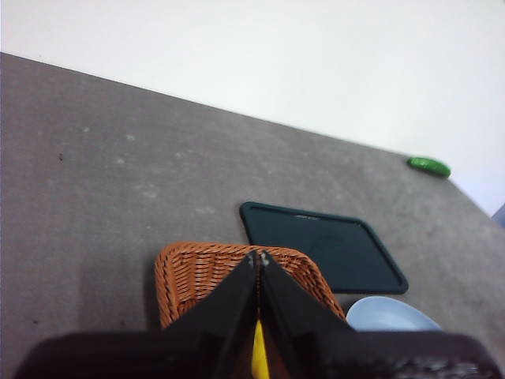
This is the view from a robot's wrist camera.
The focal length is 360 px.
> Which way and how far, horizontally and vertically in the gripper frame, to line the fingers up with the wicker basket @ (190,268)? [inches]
left: 2.8 inches / down: 5.5 inches
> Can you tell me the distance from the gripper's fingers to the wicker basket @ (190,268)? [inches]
approx. 10.3 inches
